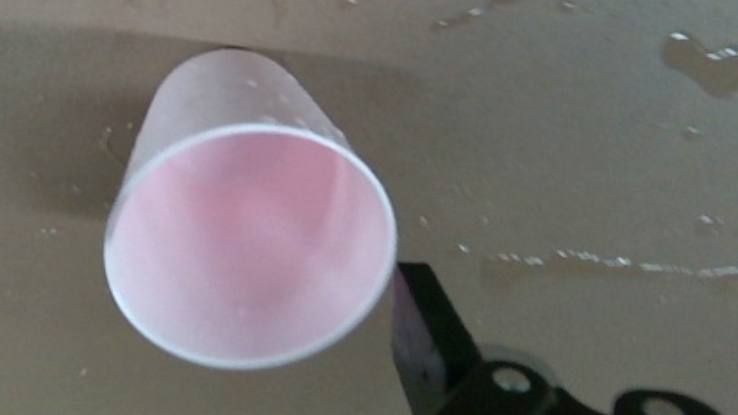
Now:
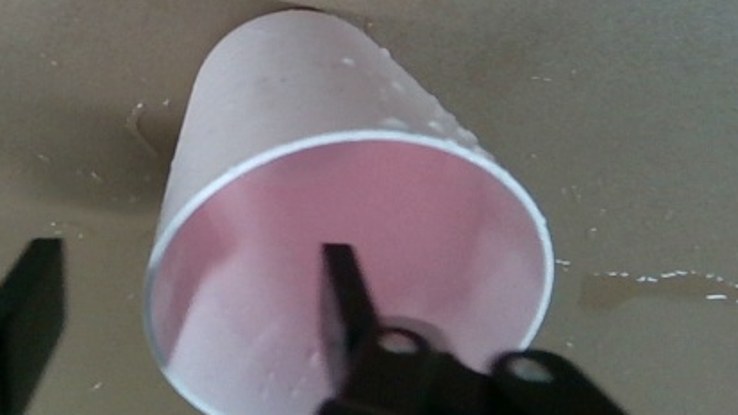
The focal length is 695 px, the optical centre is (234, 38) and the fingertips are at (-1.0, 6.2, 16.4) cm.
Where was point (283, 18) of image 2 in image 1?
[215, 55]
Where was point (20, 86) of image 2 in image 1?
[14, 117]
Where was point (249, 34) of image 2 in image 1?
[187, 68]
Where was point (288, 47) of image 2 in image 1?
[212, 75]
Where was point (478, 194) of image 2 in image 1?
[331, 174]
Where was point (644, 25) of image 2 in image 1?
[501, 51]
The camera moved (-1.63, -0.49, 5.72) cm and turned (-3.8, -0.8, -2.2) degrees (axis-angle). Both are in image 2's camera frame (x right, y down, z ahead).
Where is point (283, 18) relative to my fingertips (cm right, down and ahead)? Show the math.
Match in image 1: (215, 55)
Lens distortion: small
Corrected for the turn = (215, 55) rotated by (3.8, 0.8, 2.2) degrees = (225, 8)
Disparity in x = 225 - 283 = -58 px
Pixels from centre = 225 - 234 = -9 px
Depth = (focal length · move right - pixels from centre · move ahead) / disparity = (695 · (-1.63) - (-9) · 5.72) / (-58) = (-1132.85 - (-51.48)) / (-58) = -1081.37 / (-58) = 18.6 cm
Right of the camera = (x - centre x) · depth / focal length = (283 - 234) · 18.6 / 695 = 1.3 cm
Down from the camera = (y - centre y) · depth / focal length = (18 - 38) · 18.6 / 695 = -0.5 cm
From the fingertips = (right, down, depth) - fingertips = (1.3, -0.5, 18.6) - (-1.0, 6.2, 16.4) = (2.3, -6.7, 2.2) cm
If I closed now, would that point be between the fingertips? no
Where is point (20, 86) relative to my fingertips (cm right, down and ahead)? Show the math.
Match in image 1: (14, 117)
Lens distortion: small
Corrected for the turn = (14, 117) rotated by (3.8, 0.8, 2.2) degrees = (24, 62)
Disparity in y = 62 - 86 = -24 px
Pixels from centre = 62 - 38 = 24 px
Depth = (focal length · move down - pixels from centre · move ahead) / disparity = (695 · (-0.49) - 24 · 5.72) / (-24) = (-340.55 - 137.28) / (-24) = -477.83 / (-24) = 19.9 cm
Right of the camera = (x - centre x) · depth / focal length = (20 - 234) · 19.9 / 695 = -6.1 cm
Down from the camera = (y - centre y) · depth / focal length = (86 - 38) · 19.9 / 695 = 1.4 cm
From the fingertips = (right, down, depth) - fingertips = (-6.1, 1.4, 19.9) - (-1.0, 6.2, 16.4) = (-5.1, -4.8, 3.5) cm
If I closed now, would that point be between the fingertips? no
